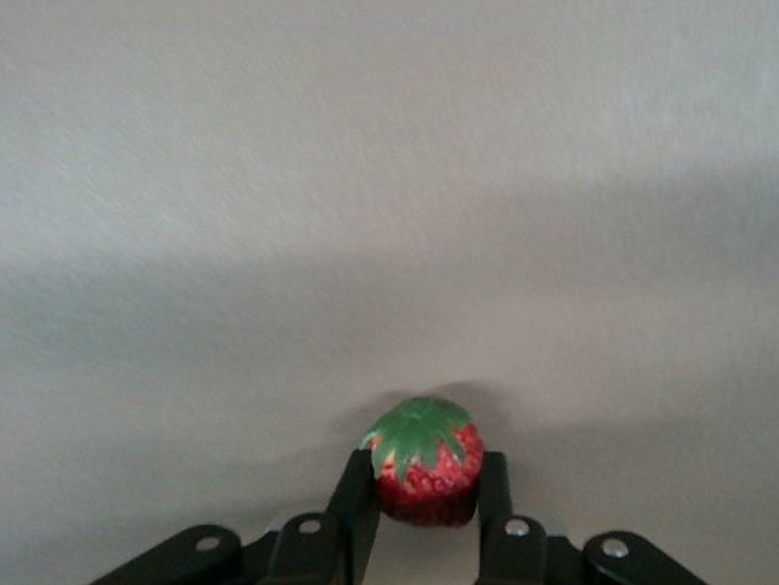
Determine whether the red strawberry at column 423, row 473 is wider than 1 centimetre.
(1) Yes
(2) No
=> 1
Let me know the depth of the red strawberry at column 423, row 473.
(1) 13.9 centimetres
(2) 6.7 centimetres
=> 1
